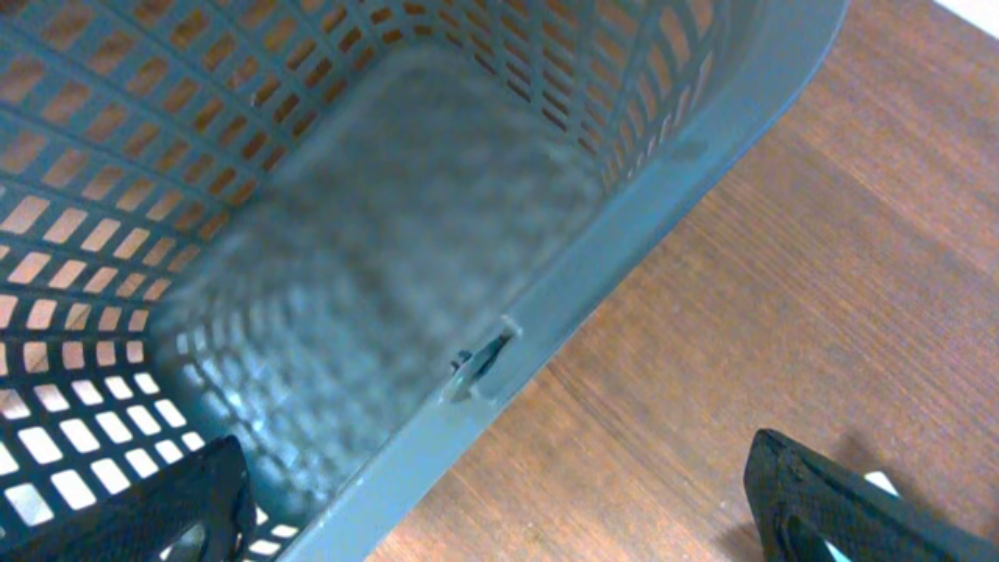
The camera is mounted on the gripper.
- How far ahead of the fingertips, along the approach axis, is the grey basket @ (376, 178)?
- 33.4 centimeters
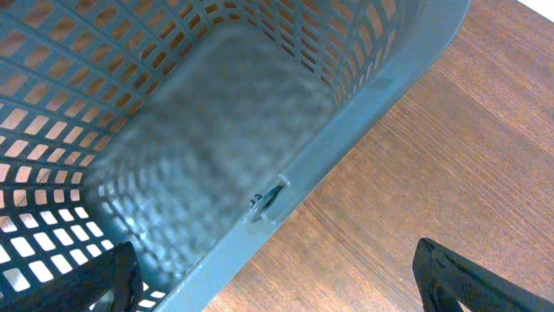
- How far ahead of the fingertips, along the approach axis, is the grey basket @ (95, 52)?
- 24.0 centimeters
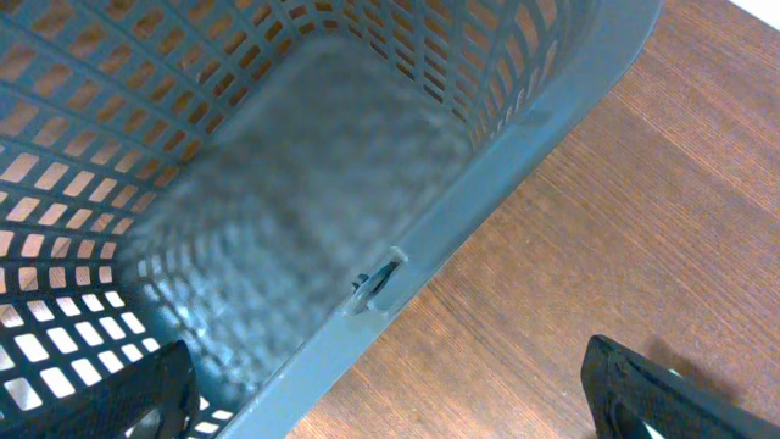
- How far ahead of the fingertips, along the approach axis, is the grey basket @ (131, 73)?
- 25.4 centimeters
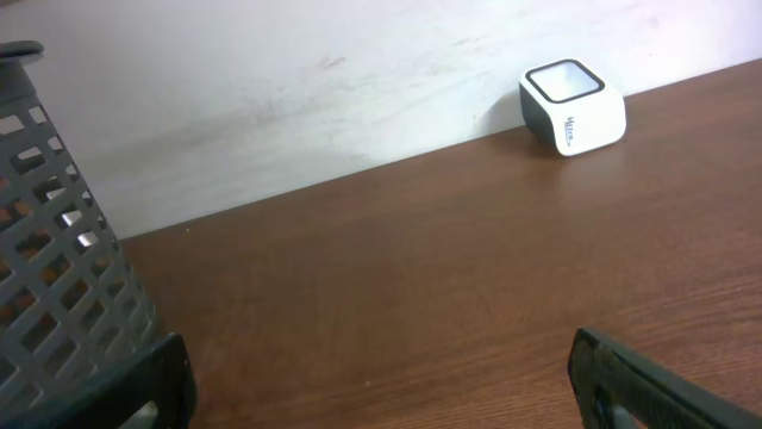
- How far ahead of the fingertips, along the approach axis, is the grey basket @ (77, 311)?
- 14.8 centimeters
